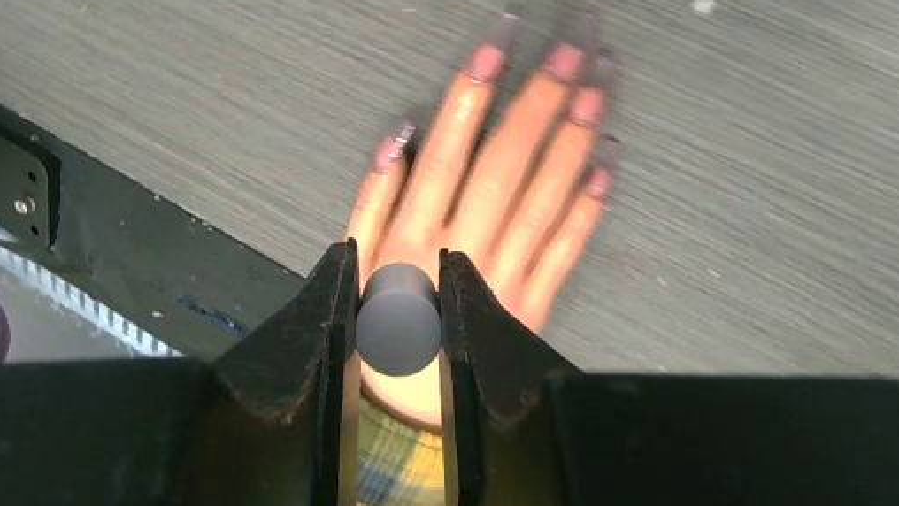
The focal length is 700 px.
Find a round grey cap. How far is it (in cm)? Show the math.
Location: (399, 319)
Opposite edges: (398, 264), (398, 375)
Span in the image = 375 − 264 = 111 px
Real span ≈ 2.0 cm
Distance from the camera = focal length × real span / span in the image = 700 × 2.0 / 111 = 12.6 cm
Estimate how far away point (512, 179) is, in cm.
23.3
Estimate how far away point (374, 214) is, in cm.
26.8
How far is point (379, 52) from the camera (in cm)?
25.5
